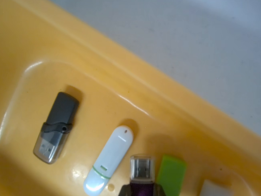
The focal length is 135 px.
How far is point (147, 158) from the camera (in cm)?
9.1
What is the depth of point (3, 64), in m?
0.103
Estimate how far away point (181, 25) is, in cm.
9.9
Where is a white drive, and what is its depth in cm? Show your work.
Position in the image: (109, 160)
Edges: (87, 194), (128, 127)
Span in pixels = √((128 − 87)² + (194 − 127)²) = 79 px
Real span ≈ 6.0 cm
Distance from the camera = focal length × real span / span in pixels = 135 × 6.0 / 79 = 10.3 cm
